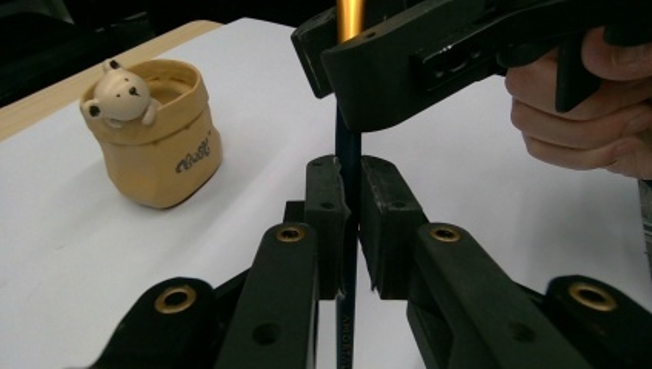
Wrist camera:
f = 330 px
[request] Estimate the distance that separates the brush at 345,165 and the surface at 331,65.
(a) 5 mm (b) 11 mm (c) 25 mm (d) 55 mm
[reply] (c) 25 mm
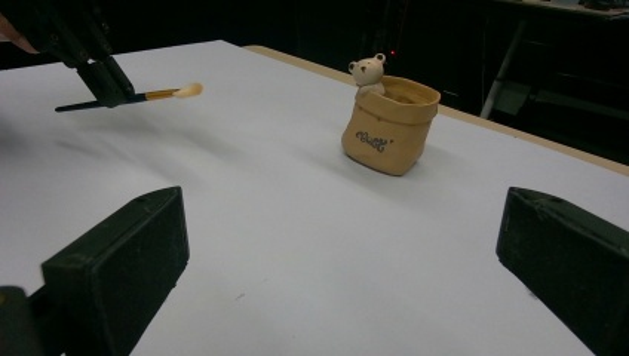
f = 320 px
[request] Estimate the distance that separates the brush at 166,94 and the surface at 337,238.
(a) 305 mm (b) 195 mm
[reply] (b) 195 mm
